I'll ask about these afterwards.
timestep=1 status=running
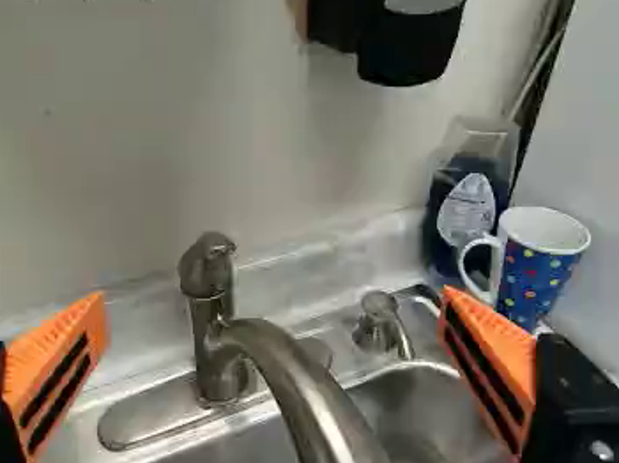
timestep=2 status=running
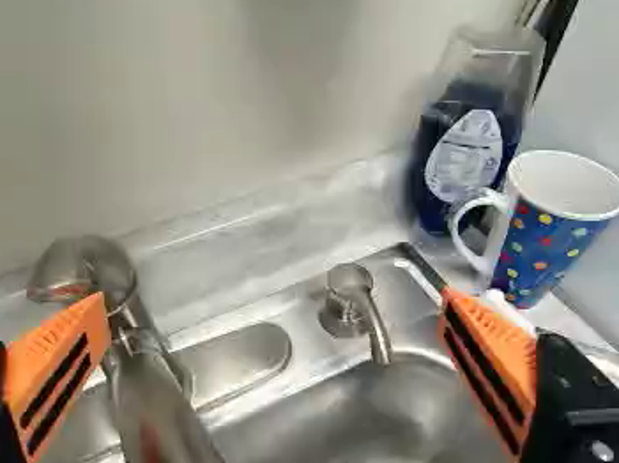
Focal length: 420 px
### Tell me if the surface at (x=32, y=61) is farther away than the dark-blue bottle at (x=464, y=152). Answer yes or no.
no

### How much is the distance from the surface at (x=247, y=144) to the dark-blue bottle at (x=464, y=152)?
201 mm

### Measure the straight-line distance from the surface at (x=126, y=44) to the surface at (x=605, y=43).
373 mm

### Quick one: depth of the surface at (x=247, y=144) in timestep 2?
375 mm

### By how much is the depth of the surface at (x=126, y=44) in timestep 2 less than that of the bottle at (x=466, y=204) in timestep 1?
264 mm

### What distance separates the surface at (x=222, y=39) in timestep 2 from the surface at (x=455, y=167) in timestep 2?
247 mm

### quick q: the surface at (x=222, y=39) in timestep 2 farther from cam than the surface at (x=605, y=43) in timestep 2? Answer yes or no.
no

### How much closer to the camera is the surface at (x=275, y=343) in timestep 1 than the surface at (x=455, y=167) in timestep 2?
134 mm

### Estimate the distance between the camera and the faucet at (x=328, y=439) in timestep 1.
240 mm

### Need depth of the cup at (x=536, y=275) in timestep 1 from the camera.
488 mm

